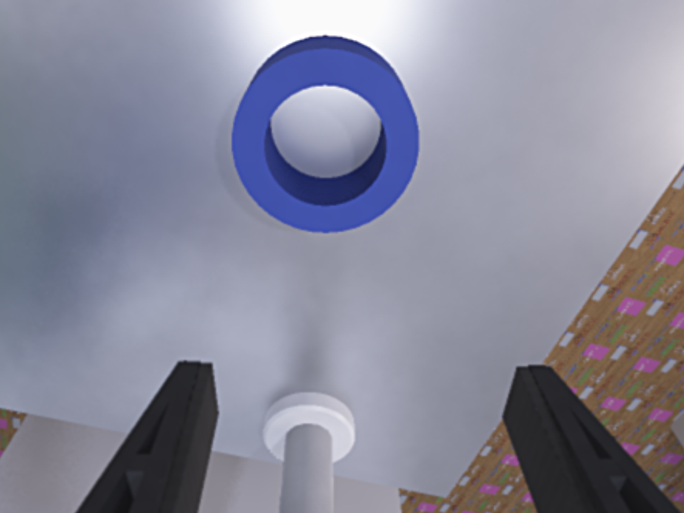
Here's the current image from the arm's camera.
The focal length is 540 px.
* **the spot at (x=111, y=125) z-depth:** 37.4 centimetres.
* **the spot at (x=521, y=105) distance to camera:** 37.3 centimetres.
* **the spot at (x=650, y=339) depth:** 161.8 centimetres.
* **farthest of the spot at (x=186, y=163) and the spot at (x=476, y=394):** The spot at (x=476, y=394).
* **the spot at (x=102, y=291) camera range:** 44.4 centimetres.
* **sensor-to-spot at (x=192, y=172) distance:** 39.2 centimetres.
